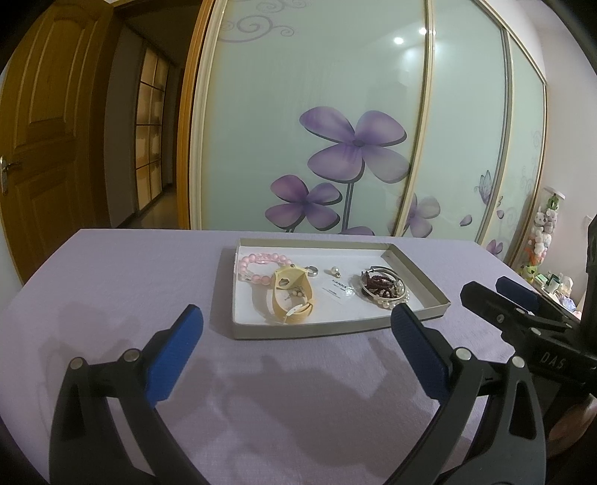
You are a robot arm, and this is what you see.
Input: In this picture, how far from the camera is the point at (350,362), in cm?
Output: 21.2 cm
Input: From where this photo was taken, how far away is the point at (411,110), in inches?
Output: 27.9 in
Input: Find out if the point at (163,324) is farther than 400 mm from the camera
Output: No
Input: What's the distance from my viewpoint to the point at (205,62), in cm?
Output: 49.8 cm
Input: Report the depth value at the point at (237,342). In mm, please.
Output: 218 mm
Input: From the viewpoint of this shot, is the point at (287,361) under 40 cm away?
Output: Yes
